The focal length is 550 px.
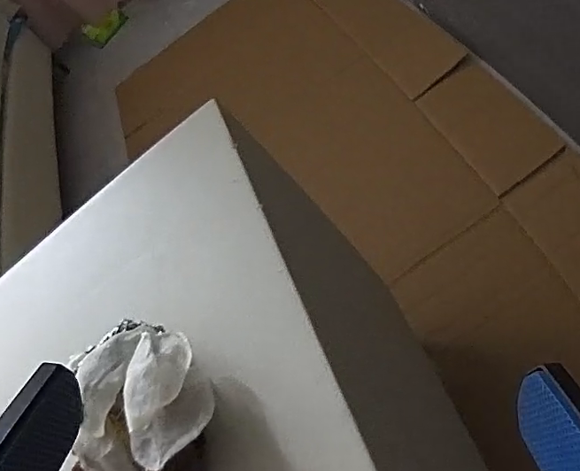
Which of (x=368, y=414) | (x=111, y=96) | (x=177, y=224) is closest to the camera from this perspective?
(x=368, y=414)

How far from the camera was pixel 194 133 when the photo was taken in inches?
14.34

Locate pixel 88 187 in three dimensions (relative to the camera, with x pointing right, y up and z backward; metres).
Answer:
(-0.468, 0.110, -1.209)

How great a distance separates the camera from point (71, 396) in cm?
10.3

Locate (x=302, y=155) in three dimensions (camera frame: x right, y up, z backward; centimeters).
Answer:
(2.1, 13.6, -92.6)

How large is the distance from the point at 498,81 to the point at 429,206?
0.805 ft

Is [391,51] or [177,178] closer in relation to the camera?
[177,178]

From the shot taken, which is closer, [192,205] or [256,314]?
[256,314]

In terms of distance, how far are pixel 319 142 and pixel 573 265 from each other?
47.3 centimetres

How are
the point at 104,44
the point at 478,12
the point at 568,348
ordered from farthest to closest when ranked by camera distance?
the point at 104,44 → the point at 478,12 → the point at 568,348

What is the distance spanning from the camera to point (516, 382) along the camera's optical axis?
1.931 feet

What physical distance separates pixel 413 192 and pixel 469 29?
283 mm

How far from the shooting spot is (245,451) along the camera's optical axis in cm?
24.2

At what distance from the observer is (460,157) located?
2.528 feet

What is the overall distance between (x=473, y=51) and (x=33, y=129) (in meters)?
0.933

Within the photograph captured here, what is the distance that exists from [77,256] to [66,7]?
1427mm

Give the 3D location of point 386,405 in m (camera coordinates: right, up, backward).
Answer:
(0.051, -0.089, -0.275)

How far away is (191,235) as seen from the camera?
12.71 inches

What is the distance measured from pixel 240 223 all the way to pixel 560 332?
467 mm

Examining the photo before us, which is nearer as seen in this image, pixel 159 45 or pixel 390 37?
pixel 390 37

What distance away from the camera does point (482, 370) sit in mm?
618

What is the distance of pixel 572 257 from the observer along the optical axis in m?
0.622

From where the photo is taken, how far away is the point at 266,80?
3.527ft
